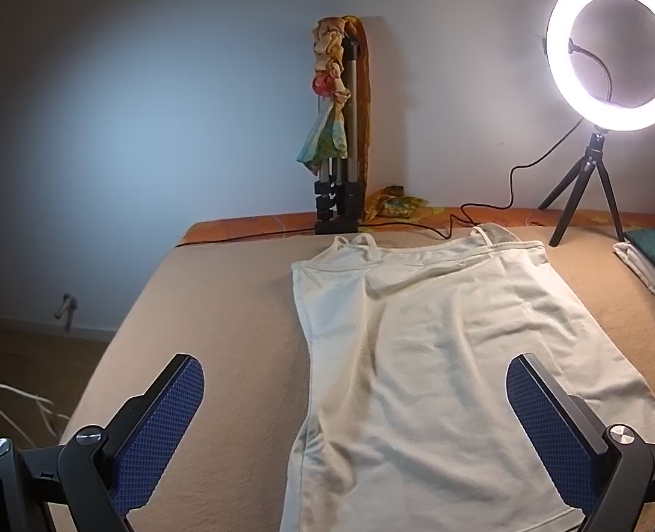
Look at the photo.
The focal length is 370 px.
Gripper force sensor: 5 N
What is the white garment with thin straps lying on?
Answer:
It is lying on a tan cloth-covered surface.
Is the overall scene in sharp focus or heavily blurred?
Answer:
Mostly sharp focus
Measure point (x=560, y=188) to the tan blanket at pixel (x=218, y=321), straight line. Give it in mm. A rough figure will do. Return JSON.
Answer:
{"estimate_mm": 570}
Tell me which of the tan blanket at pixel (x=218, y=321) and point (x=76, y=419) sits nearer to the lens. Return JSON.
Answer:
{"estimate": "point (x=76, y=419)"}
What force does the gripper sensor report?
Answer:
The gripper sensor reports a force of 5 N.
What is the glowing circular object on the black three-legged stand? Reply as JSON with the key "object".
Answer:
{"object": "ring light"}
